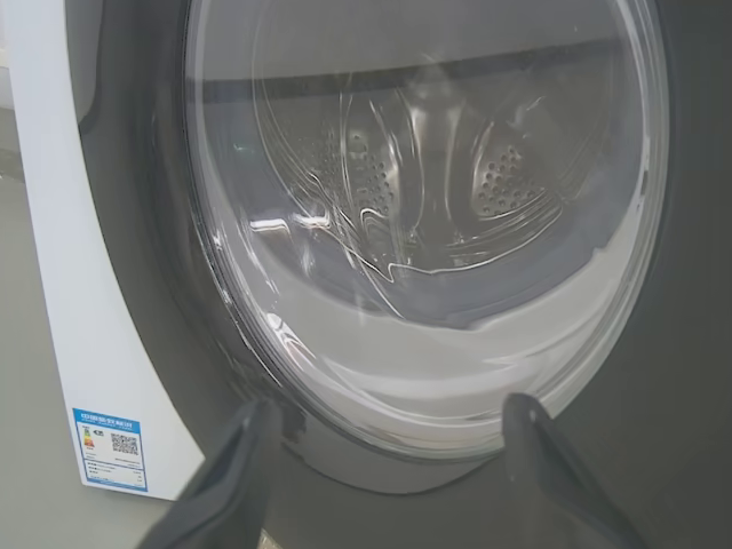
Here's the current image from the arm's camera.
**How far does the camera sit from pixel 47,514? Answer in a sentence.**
The distance from the camera to pixel 47,514 comes out to 58.6 centimeters.

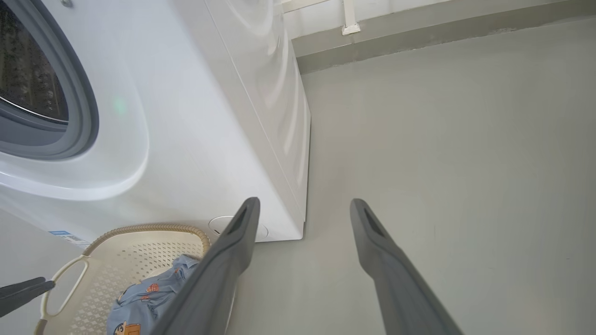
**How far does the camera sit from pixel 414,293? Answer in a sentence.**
The distance from the camera to pixel 414,293 comes out to 6.3 centimeters.

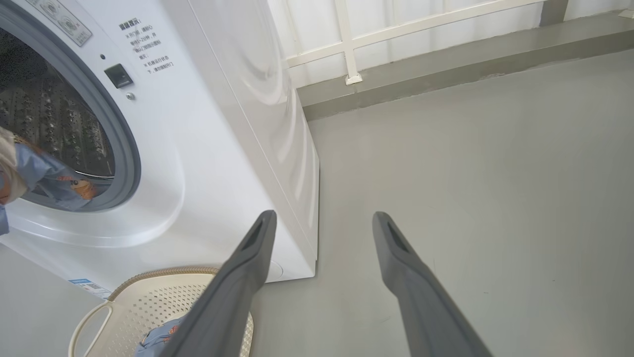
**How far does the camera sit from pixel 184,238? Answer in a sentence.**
The distance from the camera to pixel 184,238 comes out to 41.7 centimeters.

